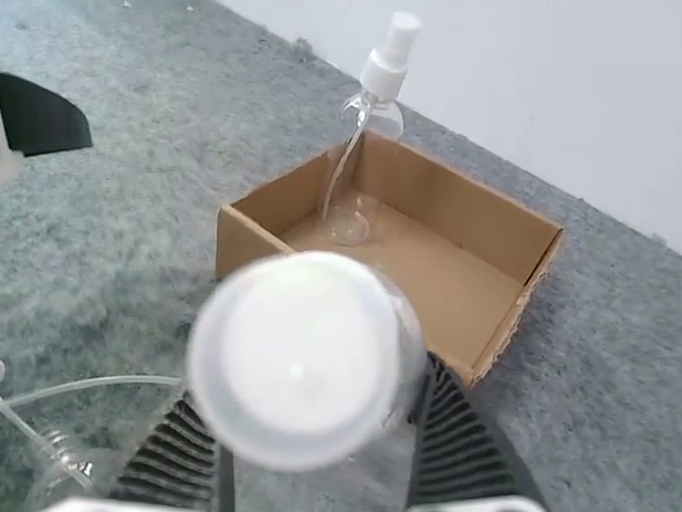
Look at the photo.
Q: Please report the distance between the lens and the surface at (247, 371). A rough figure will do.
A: 8 centimeters
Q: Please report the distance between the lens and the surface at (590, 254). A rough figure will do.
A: 40 centimeters
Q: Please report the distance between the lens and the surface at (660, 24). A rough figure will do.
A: 36 centimeters
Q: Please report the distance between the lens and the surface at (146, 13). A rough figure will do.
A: 53 centimeters
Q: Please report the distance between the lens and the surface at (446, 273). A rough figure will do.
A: 34 centimeters
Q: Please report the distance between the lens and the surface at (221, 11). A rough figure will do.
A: 57 centimeters
